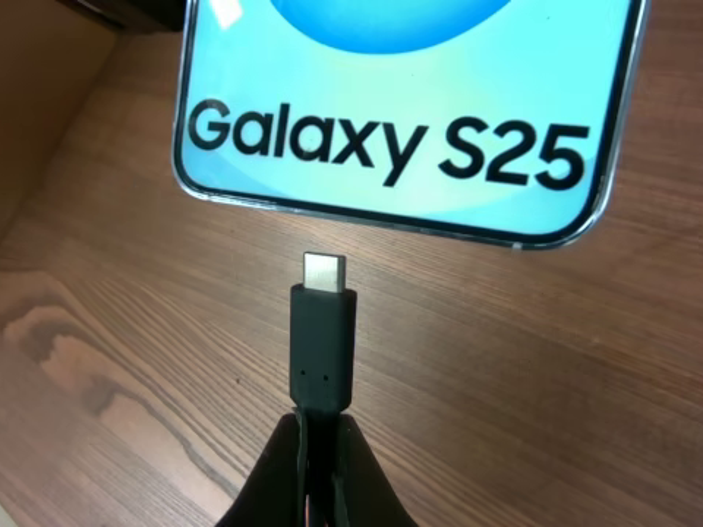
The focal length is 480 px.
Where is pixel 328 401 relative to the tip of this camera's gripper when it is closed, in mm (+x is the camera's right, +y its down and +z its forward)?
(2, -7, 1)

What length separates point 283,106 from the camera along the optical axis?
0.078 meters

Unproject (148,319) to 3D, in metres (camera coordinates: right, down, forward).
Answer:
(-0.227, 0.063, 0.516)

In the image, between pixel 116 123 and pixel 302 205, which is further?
pixel 116 123

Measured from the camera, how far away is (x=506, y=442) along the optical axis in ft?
1.198

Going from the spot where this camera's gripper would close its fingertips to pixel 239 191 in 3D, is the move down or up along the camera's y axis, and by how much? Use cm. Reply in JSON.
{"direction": "up", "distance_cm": 4.7}

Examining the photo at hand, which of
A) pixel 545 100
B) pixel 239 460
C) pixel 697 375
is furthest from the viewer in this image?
pixel 239 460

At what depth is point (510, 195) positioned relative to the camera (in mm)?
68

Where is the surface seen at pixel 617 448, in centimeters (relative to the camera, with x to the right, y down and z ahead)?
(18.4, 12.9, 34.2)

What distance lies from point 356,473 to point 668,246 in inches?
15.33

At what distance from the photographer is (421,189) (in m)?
0.071

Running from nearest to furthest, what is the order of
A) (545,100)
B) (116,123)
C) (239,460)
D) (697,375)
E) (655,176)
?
(545,100)
(697,375)
(655,176)
(239,460)
(116,123)

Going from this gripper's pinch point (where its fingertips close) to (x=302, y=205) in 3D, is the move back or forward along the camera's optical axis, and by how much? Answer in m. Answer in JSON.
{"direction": "back", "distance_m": 0.017}

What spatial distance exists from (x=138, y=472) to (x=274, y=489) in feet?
1.575

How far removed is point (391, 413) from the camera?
0.399 metres

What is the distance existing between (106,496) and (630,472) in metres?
0.467

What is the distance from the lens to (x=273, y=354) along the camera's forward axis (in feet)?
1.482

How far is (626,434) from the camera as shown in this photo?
343 mm

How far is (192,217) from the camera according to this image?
0.543 m

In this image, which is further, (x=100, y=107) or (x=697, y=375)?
(x=100, y=107)

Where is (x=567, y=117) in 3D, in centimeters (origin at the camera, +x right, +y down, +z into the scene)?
(2.9, -2.0, 6.6)

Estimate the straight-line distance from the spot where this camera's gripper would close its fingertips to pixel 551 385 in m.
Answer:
0.320

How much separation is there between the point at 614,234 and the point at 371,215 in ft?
1.231

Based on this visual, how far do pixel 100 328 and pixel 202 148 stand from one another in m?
0.536

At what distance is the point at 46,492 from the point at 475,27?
0.615 meters

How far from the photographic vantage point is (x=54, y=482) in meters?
0.490

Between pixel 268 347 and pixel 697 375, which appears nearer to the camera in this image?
pixel 697 375
